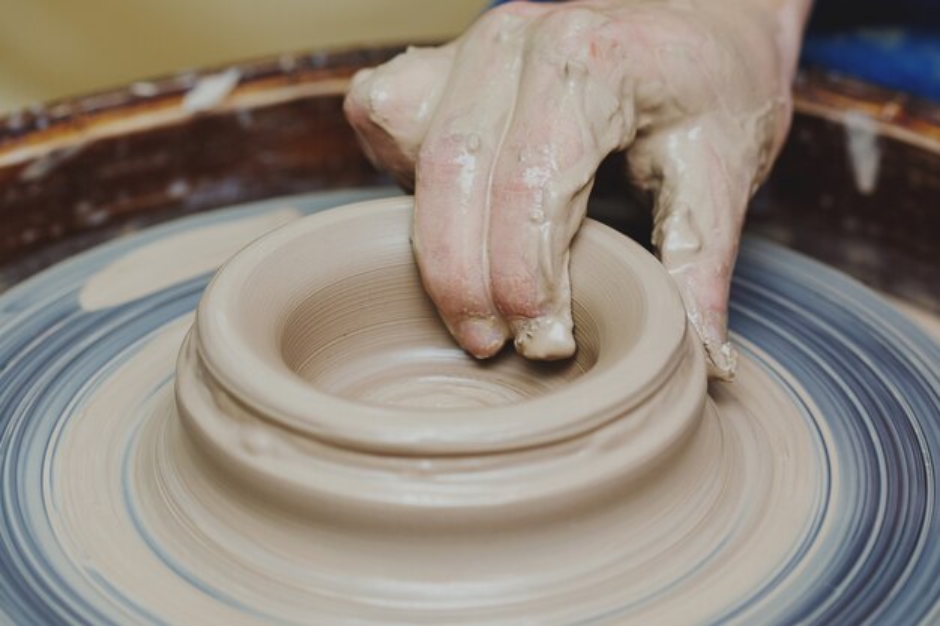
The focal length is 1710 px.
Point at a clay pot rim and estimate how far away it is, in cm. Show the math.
Position in the image: (424, 422)
Endpoints: (203, 359), (671, 368)
Apparent size = √((671 - 203)² + (368 - 359)²) = 468 px
True size ≈ 11.2 cm
Depth = focal length × true size / apparent size = 1710 × 11.2 / 468 = 40.9 cm
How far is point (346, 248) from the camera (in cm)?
48.9
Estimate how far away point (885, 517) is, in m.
0.445
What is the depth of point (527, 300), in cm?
45.5
